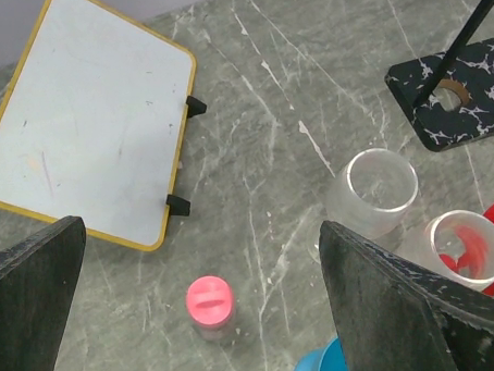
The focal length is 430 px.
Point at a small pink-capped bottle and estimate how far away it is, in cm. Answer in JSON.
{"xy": [209, 295], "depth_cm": 36.1}
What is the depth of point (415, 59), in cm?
62.8
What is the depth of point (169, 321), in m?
0.480
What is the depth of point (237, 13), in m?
0.683
